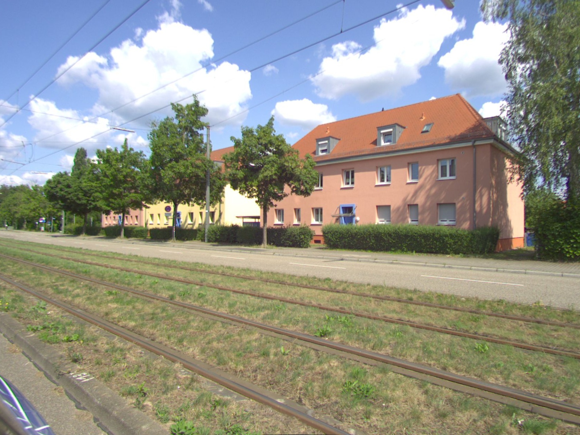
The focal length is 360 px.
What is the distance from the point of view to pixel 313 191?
1012 inches

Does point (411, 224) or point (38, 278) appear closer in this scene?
point (38, 278)

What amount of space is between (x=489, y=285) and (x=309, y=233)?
16624mm

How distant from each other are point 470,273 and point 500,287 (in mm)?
3897

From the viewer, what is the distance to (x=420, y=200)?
24068 mm

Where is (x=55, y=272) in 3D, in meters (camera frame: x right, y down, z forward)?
(-7.84, 1.79, 12.33)

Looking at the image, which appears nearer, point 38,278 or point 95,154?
point 38,278

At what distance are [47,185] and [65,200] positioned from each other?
151 inches

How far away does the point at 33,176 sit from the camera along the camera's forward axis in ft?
157

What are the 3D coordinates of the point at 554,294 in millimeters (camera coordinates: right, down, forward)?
(6277, 1772, 8433)

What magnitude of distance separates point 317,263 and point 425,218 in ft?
33.7

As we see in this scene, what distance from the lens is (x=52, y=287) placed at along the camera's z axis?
8989 mm

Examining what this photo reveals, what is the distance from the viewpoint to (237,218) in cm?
4031

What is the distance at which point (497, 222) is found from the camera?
22099 mm

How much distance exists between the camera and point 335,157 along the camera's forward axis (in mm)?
29291

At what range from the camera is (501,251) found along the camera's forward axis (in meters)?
22.8

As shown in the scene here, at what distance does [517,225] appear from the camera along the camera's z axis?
26.0 meters

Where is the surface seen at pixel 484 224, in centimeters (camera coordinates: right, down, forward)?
(1162, 39, 2129)

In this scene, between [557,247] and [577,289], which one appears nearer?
[577,289]

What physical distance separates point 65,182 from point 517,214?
5628cm

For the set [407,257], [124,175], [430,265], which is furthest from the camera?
[124,175]

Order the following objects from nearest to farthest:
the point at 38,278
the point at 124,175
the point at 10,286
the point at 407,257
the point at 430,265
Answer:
1. the point at 10,286
2. the point at 38,278
3. the point at 430,265
4. the point at 407,257
5. the point at 124,175

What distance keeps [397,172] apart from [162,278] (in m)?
19.0
